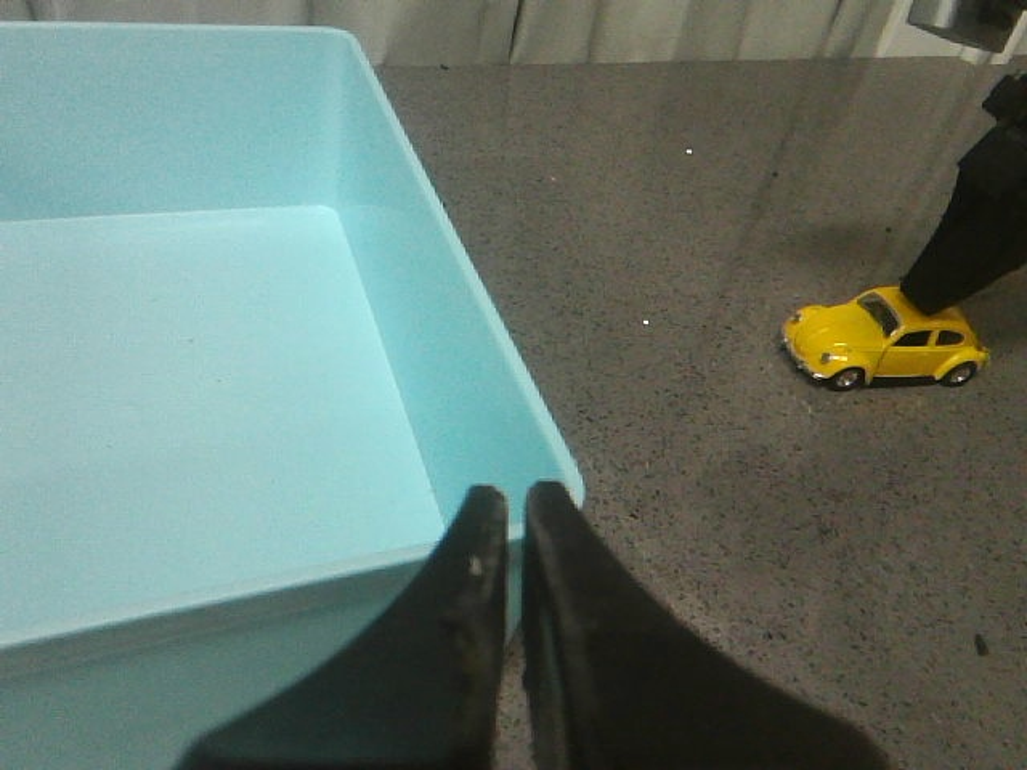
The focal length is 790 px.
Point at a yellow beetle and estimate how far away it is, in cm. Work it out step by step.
Pixel: (860, 340)
Endpoints: (883, 288), (885, 377)
Span in pixels = √((885 - 883)² + (377 - 288)²) = 89 px
Physical span ≈ 4.9 cm
Depth = focal length · physical span / span in pixels = 790 · 4.9 / 89 = 43.5 cm
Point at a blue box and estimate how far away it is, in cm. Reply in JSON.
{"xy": [265, 377], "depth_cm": 35.6}
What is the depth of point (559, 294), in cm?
44.7
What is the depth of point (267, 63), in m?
0.398
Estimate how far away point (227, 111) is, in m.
0.407
